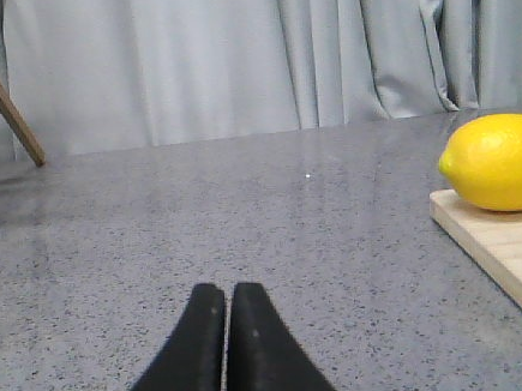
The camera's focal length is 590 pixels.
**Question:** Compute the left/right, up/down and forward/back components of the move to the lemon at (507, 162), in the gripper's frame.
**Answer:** right by 17.6 cm / down by 6.0 cm / forward by 24.4 cm

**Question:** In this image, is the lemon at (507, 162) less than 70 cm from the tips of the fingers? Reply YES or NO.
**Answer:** YES

